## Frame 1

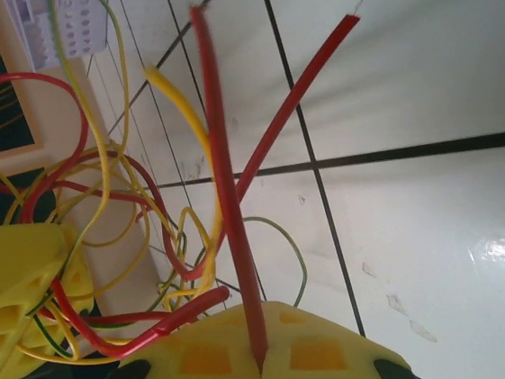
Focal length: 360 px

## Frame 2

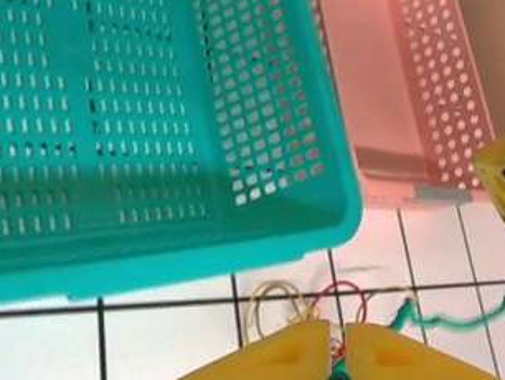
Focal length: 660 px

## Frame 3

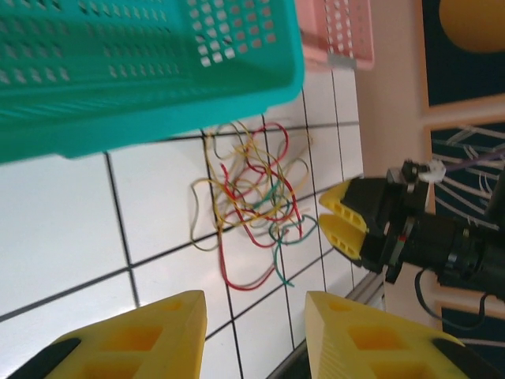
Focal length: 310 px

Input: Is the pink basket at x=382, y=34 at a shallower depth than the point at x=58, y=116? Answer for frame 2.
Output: No
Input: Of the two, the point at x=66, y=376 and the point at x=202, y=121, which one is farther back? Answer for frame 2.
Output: The point at x=202, y=121
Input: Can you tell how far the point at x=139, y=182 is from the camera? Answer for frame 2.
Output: Around 44.9 cm
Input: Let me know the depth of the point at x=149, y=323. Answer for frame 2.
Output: Around 42.9 cm
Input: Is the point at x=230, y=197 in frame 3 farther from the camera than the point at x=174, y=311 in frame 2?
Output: No
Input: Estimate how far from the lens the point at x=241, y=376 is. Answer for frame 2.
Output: Around 7.9 cm
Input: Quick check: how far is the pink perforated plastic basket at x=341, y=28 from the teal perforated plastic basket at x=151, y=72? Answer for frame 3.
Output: Around 32.0 cm
